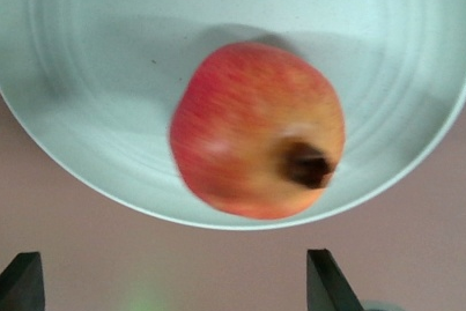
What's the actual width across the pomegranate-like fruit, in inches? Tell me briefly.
2.8 in, roughly.

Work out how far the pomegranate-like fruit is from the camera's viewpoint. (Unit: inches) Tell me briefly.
About 6.9 in.

